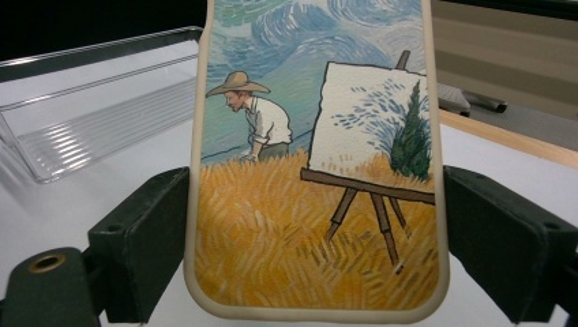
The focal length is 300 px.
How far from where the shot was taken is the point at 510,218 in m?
0.06

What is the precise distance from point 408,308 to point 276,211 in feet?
0.14

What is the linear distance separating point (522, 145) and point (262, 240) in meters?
0.46

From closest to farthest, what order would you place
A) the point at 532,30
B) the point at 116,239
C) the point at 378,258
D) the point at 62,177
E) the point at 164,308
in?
1. the point at 116,239
2. the point at 378,258
3. the point at 164,308
4. the point at 62,177
5. the point at 532,30

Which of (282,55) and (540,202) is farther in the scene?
(540,202)

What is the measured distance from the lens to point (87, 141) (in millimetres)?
299

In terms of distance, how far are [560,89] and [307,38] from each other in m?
1.45

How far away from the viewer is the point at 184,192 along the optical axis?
80 mm

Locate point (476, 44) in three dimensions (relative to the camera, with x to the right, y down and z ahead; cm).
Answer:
(75.9, -48.0, 118.6)

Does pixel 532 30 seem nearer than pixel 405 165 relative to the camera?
No

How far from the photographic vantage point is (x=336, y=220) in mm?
79

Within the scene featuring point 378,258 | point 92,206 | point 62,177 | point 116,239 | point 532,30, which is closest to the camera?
point 116,239

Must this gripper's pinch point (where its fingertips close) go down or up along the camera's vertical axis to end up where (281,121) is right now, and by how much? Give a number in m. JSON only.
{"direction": "up", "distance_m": 0.018}

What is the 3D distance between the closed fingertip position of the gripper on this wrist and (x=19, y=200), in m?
0.26

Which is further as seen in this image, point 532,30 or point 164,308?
point 532,30

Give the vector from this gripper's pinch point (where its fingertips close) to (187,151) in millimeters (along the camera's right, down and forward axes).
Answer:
(-113, -18, 192)

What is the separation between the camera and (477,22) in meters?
1.15

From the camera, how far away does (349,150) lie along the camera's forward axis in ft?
0.27

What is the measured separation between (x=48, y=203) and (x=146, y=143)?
0.10 metres

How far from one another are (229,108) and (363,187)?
0.04 m

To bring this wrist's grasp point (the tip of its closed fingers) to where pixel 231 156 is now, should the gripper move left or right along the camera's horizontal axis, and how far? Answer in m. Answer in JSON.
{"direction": "left", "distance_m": 0.025}

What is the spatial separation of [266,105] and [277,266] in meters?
0.04

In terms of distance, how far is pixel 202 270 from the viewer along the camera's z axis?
3.09 inches

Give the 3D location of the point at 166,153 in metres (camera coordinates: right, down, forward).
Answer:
(-0.124, -0.010, 0.302)

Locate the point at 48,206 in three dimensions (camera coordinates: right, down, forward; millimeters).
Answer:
(-192, 35, 235)

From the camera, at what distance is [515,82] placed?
3.848 feet

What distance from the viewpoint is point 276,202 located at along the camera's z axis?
8.0cm
